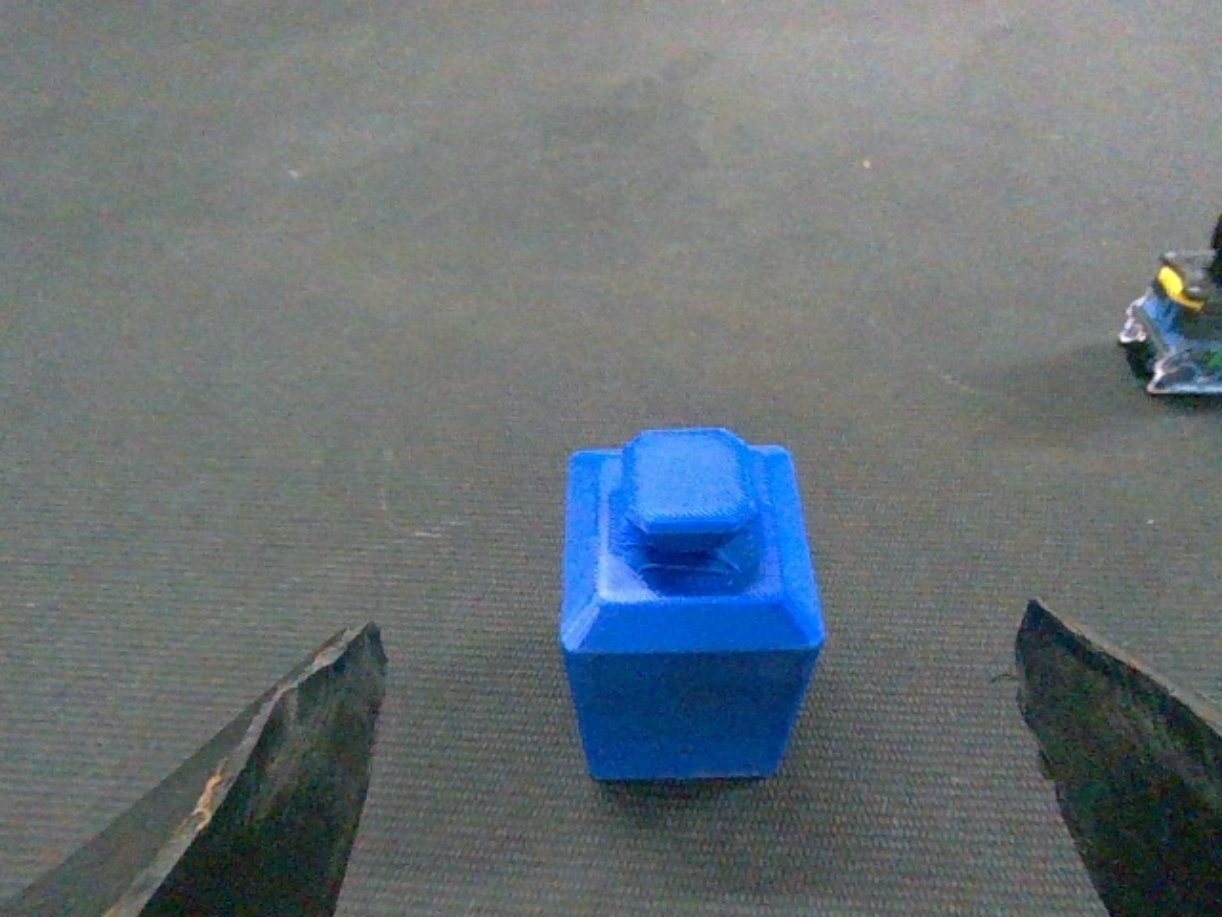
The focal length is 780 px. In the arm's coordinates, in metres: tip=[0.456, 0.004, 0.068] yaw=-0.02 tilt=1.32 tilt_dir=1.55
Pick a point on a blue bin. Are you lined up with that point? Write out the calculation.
Blue bin: pixel (690, 610)
Spot straight below the gripper: (682, 888)
Offset right in the image ≈ 0.001 m
Offset up in the image ≈ 0.022 m
Image right, in the arm's axes = (cos(yaw), sin(yaw)) = (cos(-0.02), sin(-0.02)) = (1.000, -0.020)
Image up, in the arm's axes = (-sin(yaw), cos(yaw)) = (0.020, 1.000)
Move = offset right × image right + offset up × image up = 0.001 × (1.000, -0.020) + 0.022 × (0.020, 1.000) = (0.001, 0.022) m
Goal = tip + move = (0.456, 0.004) + (0.001, 0.022) = (0.457, 0.026) m
Distance to move = √(0.001² + 0.022²) = 0.022 m
Lined up (within 0.02 m)? 0.022 ≥ 0.02, so no
